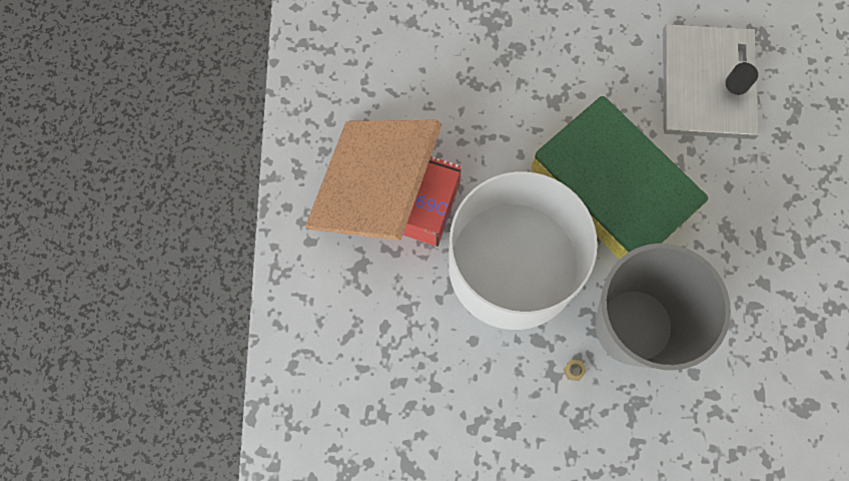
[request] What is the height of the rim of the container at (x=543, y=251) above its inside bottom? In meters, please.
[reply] 0.063 m
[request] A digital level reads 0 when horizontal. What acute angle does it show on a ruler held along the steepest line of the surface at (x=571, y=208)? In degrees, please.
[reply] 90°
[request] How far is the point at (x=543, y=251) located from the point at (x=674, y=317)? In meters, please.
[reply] 0.098 m
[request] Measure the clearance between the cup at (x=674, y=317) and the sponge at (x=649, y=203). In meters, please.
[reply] 0.009 m
